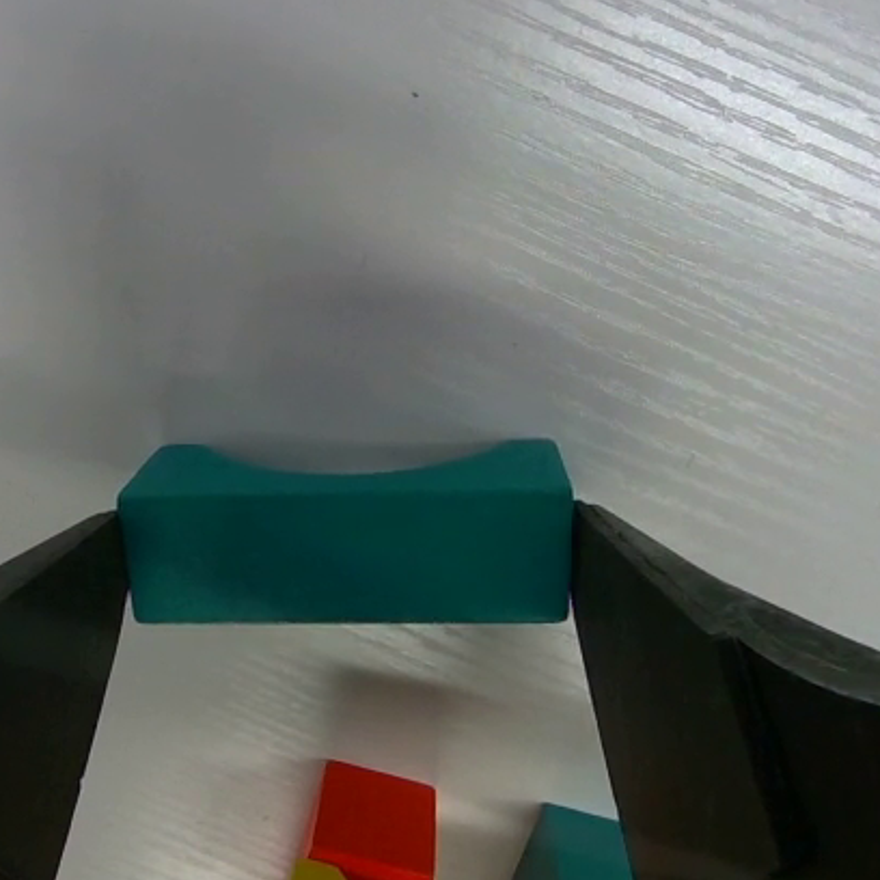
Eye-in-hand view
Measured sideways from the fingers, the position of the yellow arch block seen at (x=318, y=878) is 0.006 m left.
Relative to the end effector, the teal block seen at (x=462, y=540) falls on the right.
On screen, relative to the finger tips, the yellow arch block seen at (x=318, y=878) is lower.
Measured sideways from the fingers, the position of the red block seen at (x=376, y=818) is 0.005 m right.
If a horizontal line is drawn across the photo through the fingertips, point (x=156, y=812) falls below it.
